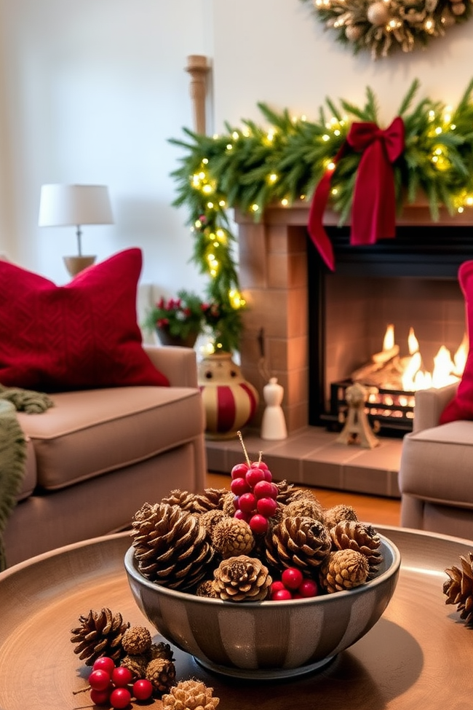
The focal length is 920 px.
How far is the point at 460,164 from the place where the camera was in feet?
10.1

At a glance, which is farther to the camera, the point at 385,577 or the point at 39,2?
the point at 39,2

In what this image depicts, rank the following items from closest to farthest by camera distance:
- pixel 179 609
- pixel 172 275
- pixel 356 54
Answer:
pixel 179 609, pixel 356 54, pixel 172 275

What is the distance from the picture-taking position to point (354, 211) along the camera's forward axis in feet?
10.9

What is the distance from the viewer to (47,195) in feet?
14.4

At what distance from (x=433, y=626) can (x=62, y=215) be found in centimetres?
349

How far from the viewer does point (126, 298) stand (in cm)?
294

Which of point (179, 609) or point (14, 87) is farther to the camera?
point (14, 87)

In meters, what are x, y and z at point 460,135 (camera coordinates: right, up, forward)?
(0.77, 0.75, 3.16)

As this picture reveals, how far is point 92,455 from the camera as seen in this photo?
241cm

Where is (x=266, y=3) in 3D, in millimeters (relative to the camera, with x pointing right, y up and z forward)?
(120, 1378, 3664)

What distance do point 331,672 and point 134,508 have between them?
1670mm

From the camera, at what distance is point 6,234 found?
5322mm

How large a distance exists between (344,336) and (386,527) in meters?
2.60

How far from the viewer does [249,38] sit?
3723 mm

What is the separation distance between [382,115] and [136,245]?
1.67 m

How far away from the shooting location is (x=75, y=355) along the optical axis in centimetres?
278

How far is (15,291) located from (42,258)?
2.46 meters

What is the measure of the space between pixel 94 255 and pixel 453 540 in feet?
11.6

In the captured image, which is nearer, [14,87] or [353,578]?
[353,578]

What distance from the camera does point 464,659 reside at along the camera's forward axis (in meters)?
1.05

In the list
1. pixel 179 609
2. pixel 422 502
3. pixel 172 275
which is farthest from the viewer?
pixel 172 275

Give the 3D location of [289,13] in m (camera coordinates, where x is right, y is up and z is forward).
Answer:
(0.21, 1.32, 3.61)
